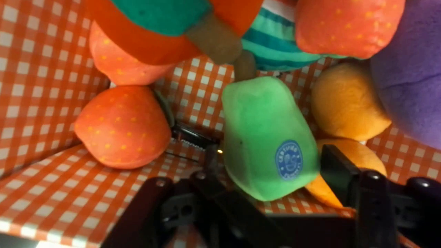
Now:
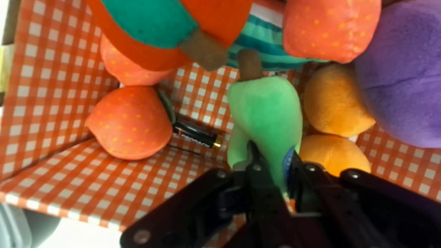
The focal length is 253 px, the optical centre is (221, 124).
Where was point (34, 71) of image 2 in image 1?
[9, 64]
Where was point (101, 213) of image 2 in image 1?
[88, 234]
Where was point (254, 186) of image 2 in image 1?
on the gripper
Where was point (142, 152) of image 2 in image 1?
[138, 159]
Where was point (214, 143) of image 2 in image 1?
[217, 149]
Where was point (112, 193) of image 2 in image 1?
[101, 208]
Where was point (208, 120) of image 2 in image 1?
[208, 124]
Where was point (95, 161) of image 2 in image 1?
[81, 171]
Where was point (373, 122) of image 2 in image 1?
[389, 124]
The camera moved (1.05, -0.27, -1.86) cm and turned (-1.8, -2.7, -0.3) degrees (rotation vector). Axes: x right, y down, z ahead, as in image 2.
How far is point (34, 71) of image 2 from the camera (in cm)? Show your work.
Match in image 1: (9, 64)
Lens distortion: small
Corrected for the turn = (9, 64) rotated by (1.8, 2.7, 0.3) degrees = (27, 57)
Shift in y = 57 - 71 = -14 px
Pixels from centre = 57 - 124 = -67 px
Depth = (focal length * move down - pixels from centre * move ahead) / shift = (253 * (-0.27) - (-67) * (-1.86)) / (-14) = (-68.31 - 124.62) / (-14) = -192.93 / (-14) = 13.8 cm
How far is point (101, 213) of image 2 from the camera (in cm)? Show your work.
Match in image 1: (88, 234)
Lens distortion: small
Corrected for the turn = (88, 234) rotated by (1.8, 2.7, 0.3) degrees = (104, 222)
Shift in y = 222 - 213 = 9 px, too small to triangulate
Depth by eye ≈ 13.6 cm
